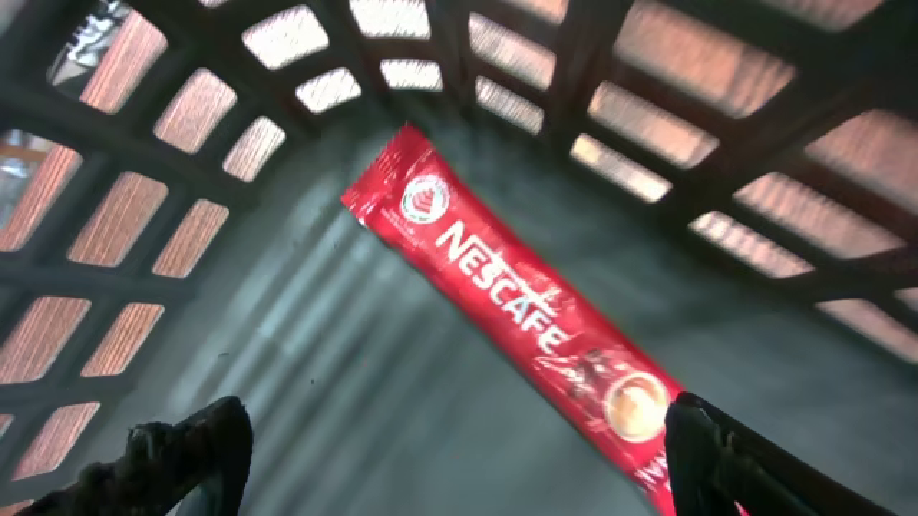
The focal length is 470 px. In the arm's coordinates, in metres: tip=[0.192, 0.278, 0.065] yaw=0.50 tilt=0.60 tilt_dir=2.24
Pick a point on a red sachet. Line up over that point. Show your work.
Red sachet: at (604, 384)
Where the gripper would land: (475, 390)
Error right in the image ≈ 0.037 m
Error up in the image ≈ 0.003 m
Image right, in the arm's axes = (cos(yaw), sin(yaw)) = (cos(0.50), sin(0.50)) = (0.878, 0.479)
Image up, in the arm's axes = (-sin(yaw), cos(yaw)) = (-0.479, 0.878)
Move = error right × image right + error up × image up = 0.037 × (0.878, 0.479) + 0.003 × (-0.479, 0.878) = (0.031, 0.020) m
New position = tip + move = (0.192, 0.278) + (0.031, 0.020) = (0.223, 0.298) m
Distance to move = √(0.031² + 0.020²) = 0.037 m
Lined up already (within 0.02 m)? 0.037 ≥ 0.02, so no
